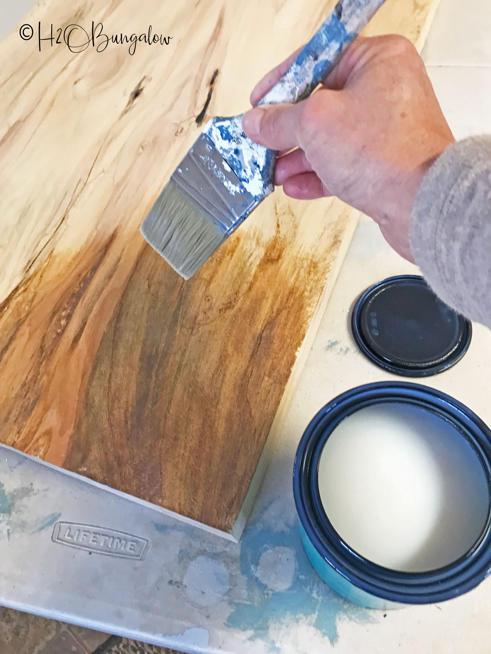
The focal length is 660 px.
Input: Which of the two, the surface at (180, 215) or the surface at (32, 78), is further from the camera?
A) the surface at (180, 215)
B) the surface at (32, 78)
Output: B
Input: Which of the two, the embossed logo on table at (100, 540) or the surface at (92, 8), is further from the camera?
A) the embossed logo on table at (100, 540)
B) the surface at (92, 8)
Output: B
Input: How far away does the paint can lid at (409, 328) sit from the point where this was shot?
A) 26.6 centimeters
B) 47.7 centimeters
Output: B
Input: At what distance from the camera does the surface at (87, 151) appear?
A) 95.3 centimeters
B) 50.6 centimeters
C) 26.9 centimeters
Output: B
